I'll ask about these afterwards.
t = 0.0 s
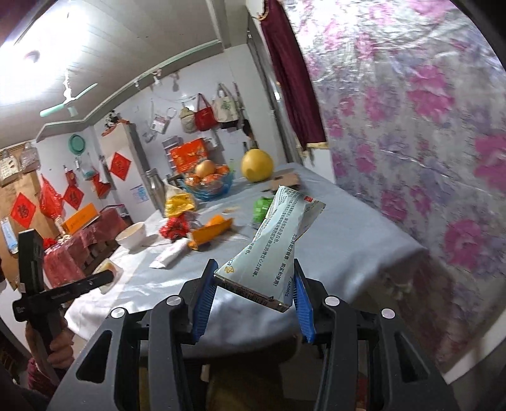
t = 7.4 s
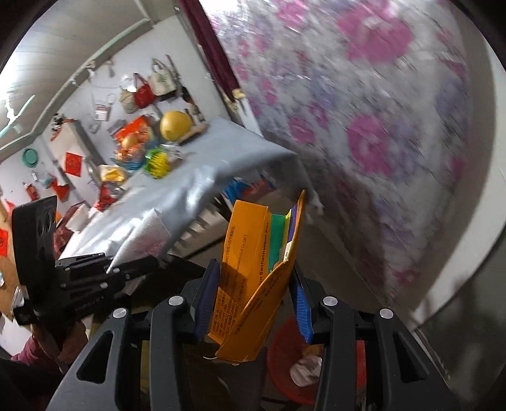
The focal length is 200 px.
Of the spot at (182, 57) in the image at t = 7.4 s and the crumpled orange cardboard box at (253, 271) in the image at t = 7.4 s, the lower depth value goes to the crumpled orange cardboard box at (253, 271) in the image at t = 7.4 s.
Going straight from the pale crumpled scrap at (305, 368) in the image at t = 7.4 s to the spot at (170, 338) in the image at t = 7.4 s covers 0.409 m.
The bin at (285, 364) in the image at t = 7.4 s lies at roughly 0.325 m from the camera.
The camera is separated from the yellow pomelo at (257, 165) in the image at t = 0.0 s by 0.748 m.
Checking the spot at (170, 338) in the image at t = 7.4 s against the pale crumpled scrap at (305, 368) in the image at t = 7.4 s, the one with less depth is the spot at (170, 338) in the image at t = 7.4 s.
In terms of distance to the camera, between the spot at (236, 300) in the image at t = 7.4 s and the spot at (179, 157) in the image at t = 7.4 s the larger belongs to the spot at (179, 157) in the image at t = 7.4 s.
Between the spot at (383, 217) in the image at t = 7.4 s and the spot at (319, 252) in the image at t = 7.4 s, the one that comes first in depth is the spot at (383, 217) in the image at t = 7.4 s.
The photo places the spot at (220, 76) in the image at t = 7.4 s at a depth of 1.023 m.
